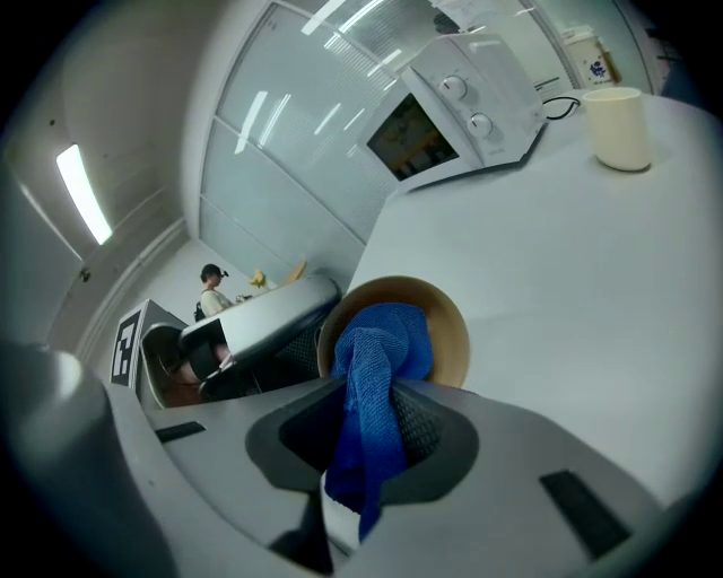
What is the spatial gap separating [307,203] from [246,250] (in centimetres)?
130.6

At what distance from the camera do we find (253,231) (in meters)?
1.812

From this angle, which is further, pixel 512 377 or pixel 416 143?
pixel 416 143

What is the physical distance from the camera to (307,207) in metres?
1.469

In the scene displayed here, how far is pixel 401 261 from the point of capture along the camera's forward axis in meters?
0.313

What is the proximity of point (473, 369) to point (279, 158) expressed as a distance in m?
1.770

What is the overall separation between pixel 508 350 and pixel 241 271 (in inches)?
128.06

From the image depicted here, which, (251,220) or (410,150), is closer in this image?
(410,150)

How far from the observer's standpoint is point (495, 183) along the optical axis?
9.21 inches

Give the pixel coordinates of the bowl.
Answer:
[453, 339]

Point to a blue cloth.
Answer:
[379, 361]

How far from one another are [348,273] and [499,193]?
187.1 centimetres

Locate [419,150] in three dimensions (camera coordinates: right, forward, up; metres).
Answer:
(0.130, 0.334, 0.337)

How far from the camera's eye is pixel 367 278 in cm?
37.4

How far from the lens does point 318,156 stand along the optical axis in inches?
43.59

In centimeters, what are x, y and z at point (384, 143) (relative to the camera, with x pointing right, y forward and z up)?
(5.3, 38.9, 41.0)

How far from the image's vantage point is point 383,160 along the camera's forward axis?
46.2cm

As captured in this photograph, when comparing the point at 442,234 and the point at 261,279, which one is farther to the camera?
the point at 261,279

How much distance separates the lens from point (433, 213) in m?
0.334
